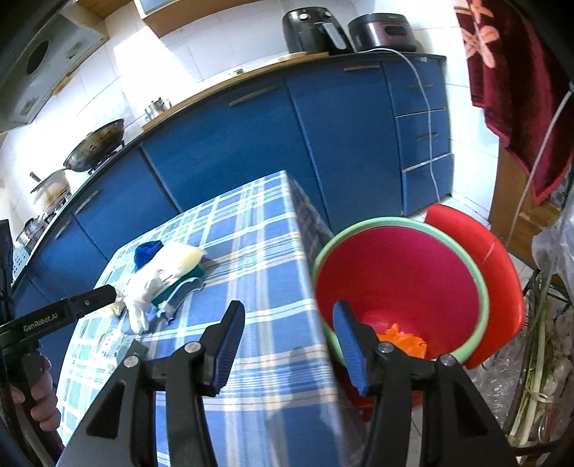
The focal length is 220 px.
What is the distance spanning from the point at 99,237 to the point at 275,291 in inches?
30.50

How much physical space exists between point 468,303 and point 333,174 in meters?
0.623

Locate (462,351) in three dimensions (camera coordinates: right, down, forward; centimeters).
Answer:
(16.5, 9.7, 14.2)

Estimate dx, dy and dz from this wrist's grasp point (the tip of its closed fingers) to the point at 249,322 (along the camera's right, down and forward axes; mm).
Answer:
(-38, 34, 74)

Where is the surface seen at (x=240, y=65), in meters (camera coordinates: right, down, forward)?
(-0.230, -0.902, 0.784)

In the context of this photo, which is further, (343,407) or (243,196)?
(243,196)

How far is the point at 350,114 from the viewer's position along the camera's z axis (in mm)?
617

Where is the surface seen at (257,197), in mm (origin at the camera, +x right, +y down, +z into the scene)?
(-55, -94, 391)

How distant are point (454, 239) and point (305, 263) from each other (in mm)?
272

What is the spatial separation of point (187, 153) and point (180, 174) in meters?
0.067

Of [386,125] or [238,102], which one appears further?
[386,125]

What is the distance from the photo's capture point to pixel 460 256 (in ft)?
0.810

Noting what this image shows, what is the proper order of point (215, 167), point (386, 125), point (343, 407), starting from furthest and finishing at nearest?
point (386, 125) > point (215, 167) > point (343, 407)

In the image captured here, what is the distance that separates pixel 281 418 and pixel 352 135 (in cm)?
78.3

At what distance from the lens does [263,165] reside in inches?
25.57

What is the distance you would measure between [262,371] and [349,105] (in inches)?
29.94

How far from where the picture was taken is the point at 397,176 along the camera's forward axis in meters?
0.816

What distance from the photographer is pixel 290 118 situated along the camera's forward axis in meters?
0.583

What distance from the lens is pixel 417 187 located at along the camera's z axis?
2.844 ft

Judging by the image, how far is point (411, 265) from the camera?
0.338 m

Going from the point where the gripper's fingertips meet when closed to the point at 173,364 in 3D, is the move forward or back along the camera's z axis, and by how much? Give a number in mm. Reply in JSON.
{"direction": "back", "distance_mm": 65}

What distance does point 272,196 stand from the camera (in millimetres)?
372

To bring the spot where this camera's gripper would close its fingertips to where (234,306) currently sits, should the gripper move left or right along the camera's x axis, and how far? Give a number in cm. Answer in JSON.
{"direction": "left", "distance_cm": 2.9}

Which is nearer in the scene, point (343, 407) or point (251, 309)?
point (343, 407)

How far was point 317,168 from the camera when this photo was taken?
2.314 ft

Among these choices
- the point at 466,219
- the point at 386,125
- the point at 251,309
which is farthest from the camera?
the point at 386,125

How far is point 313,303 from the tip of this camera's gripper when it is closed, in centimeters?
7.2
